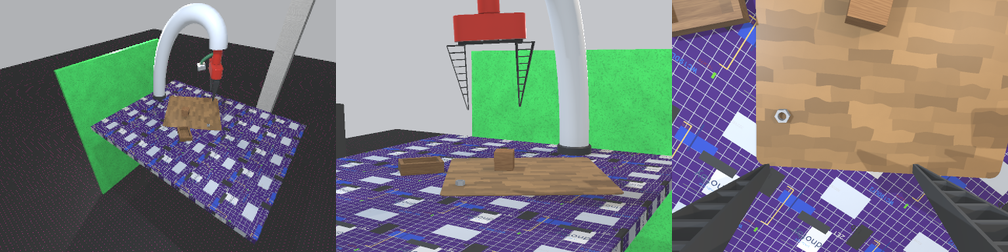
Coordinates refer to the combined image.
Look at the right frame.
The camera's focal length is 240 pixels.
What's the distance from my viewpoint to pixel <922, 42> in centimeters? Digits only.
28.5
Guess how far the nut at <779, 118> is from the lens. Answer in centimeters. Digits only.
29.4
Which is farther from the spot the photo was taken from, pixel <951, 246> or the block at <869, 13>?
pixel <951, 246>
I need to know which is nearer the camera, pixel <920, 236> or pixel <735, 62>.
pixel <735, 62>
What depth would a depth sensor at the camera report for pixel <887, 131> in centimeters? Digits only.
31.0
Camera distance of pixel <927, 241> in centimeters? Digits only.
35.8
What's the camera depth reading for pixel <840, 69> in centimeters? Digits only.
28.8
